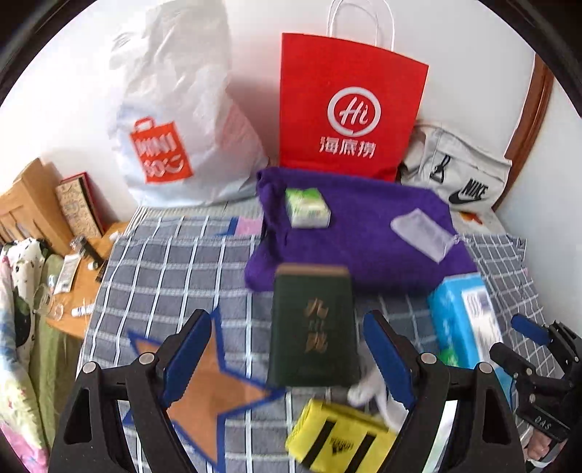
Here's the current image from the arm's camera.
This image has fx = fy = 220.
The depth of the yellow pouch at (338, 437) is 0.159 metres.
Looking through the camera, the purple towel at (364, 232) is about 0.335 metres away.
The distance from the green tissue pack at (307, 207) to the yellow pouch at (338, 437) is 0.286 metres.
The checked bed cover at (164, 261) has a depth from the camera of 0.285 metres.
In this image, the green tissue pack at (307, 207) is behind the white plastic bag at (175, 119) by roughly 0.107 metres.
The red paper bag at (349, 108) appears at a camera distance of 0.276 metres.
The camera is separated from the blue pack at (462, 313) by 0.201 metres.
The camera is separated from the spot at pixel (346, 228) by 0.337 metres.
